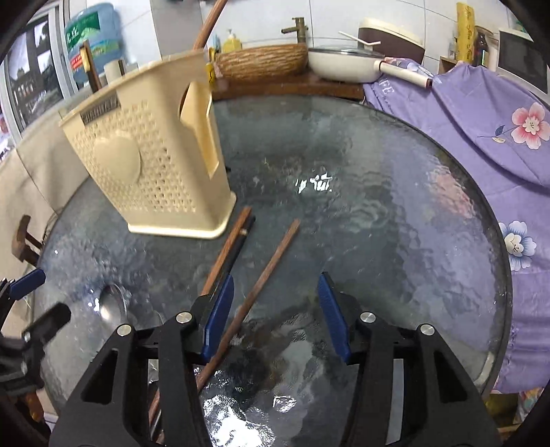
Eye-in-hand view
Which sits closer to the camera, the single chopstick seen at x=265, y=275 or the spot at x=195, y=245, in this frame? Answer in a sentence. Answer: Comparing the single chopstick seen at x=265, y=275 with the spot at x=195, y=245, the nearer to the camera is the single chopstick seen at x=265, y=275.
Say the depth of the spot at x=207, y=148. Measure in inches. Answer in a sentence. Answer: Relative to the camera, the spot at x=207, y=148 sits at a depth of 6.4 inches.
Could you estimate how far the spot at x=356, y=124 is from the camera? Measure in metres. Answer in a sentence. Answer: From the viewpoint of this photo, the spot at x=356, y=124 is 0.346 metres away.
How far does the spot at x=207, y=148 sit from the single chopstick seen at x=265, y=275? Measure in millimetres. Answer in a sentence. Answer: In the real scene, the single chopstick seen at x=265, y=275 and the spot at x=207, y=148 are separated by 115 millimetres, point to point.
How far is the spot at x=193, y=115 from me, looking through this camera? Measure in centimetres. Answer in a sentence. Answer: Measured from the camera, the spot at x=193, y=115 is 13.0 centimetres away.
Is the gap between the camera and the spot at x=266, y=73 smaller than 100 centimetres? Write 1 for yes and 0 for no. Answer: 1
